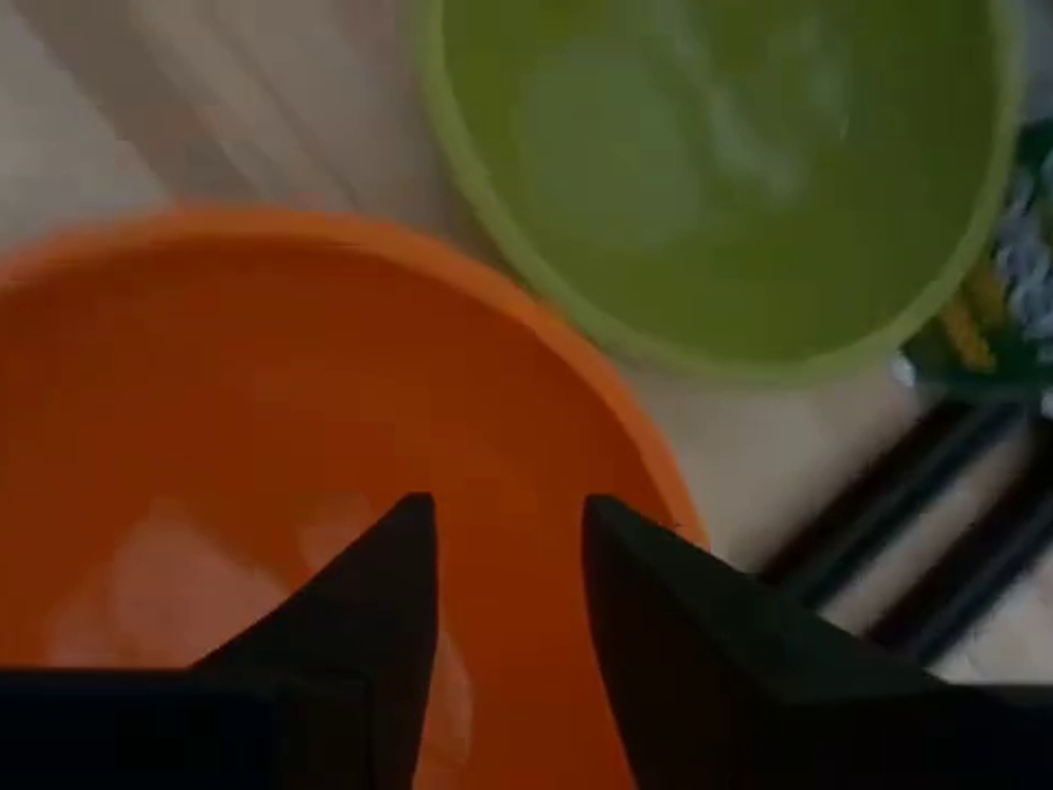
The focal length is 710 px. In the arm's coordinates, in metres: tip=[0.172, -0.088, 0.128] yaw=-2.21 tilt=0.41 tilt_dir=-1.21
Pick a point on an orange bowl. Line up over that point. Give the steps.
Orange bowl: at (66, 475)
Where the gripper would land: (379, 449)
Error right in the image ≈ -0.092 m
Error up in the image ≈ -0.005 m
Image right, in the arm's axes = (cos(yaw), sin(yaw)) = (cos(-2.21), sin(-2.21)) = (-0.597, -0.803)
Image up, in the arm's axes = (-sin(yaw), cos(yaw)) = (0.803, -0.597)
Move = error right × image right + error up × image up = -0.092 × (-0.597, -0.803) + (-0.005) × (0.803, -0.597) = (0.051, 0.077) m
New position = tip + move = (0.172, -0.088) + (0.051, 0.077) = (0.223, -0.011) m
Distance to move = √(0.051² + 0.077²) = 0.092 m
Lined up already (within 0.02 m)? 0.092 ≥ 0.02, so no
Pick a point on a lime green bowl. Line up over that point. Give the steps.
Lime green bowl: at (729, 156)
Where the gripper would land: (379, 449)
Error right in the image ≈ 0.138 m
Error up in the image ≈ 0.109 m
Image right, in the arm's axes = (cos(yaw), sin(yaw)) = (cos(-2.21), sin(-2.21)) = (-0.597, -0.803)
Image up, in the arm's axes = (-sin(yaw), cos(yaw)) = (0.803, -0.597)
Move = error right × image right + error up × image up = 0.138 × (-0.597, -0.803) + 0.109 × (0.803, -0.597) = (0.005, -0.176) m
New position = tip + move = (0.172, -0.088) + (0.005, -0.176) = (0.177, -0.264) m
Distance to move = √(0.005² + (-0.176)²) = 0.176 m
Lined up already (within 0.02 m)? 0.176 ≥ 0.02, so no
